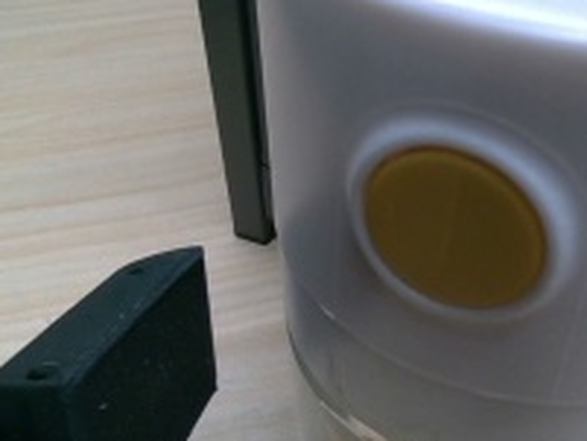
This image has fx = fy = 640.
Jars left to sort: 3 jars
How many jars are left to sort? There are 3 jars left to sort.
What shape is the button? The button is round.
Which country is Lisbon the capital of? Lisbon is the capital of Portugal.
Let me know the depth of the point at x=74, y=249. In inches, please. Looking through the camera, the point at x=74, y=249 is about 8.2 inches away.
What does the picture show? A pale container with a round mustard-coloured button stands on a light wood-grain surface, with dark gripper fingers beside it.
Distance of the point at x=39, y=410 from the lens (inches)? The point at x=39, y=410 sits 2.7 inches from the camera.
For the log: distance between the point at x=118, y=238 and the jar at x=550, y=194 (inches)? The point at x=118, y=238 and the jar at x=550, y=194 sit about 7.3 inches from each other.
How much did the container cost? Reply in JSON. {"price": null, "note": "can't tell from the photo"}
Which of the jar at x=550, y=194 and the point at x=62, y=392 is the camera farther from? Depth comparison of the jar at x=550, y=194 and the point at x=62, y=392: the farther is the point at x=62, y=392.
